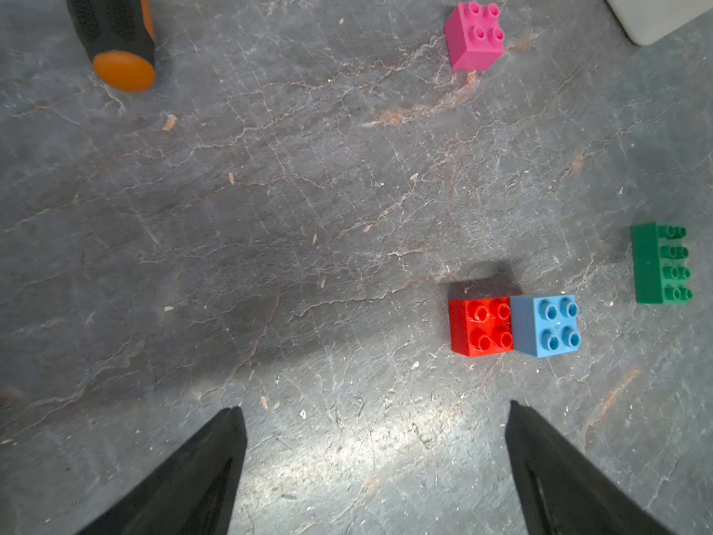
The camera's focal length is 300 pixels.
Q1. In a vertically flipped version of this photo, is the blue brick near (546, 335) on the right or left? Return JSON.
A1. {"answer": "right"}

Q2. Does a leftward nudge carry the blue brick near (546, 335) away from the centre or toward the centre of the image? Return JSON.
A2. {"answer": "toward the centre"}

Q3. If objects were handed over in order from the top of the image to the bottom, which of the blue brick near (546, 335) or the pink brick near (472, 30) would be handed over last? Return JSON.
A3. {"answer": "the blue brick"}

